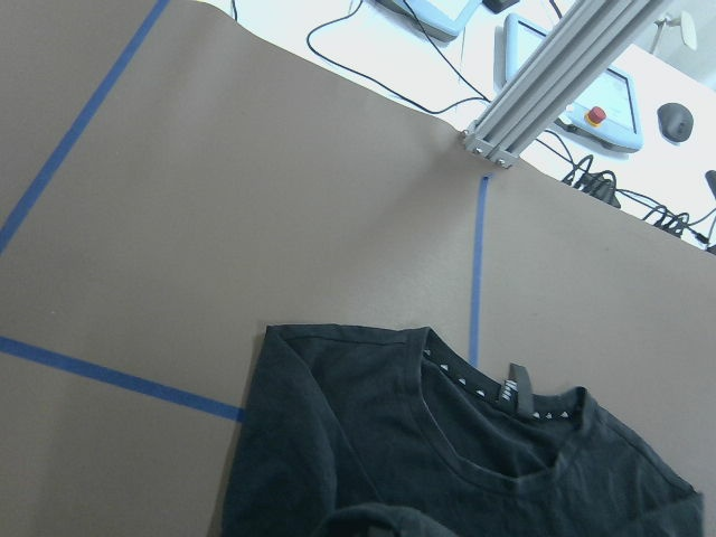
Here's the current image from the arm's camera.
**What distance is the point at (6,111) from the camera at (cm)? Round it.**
It's about 42 centimeters away.

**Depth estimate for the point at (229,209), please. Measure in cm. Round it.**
That's 46 centimeters.

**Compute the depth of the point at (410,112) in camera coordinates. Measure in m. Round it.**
Roughly 0.60 meters.

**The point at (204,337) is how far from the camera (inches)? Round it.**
Roughly 16 inches.

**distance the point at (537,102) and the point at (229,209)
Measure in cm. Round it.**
Around 33 centimeters.

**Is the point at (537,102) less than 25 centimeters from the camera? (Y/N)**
N

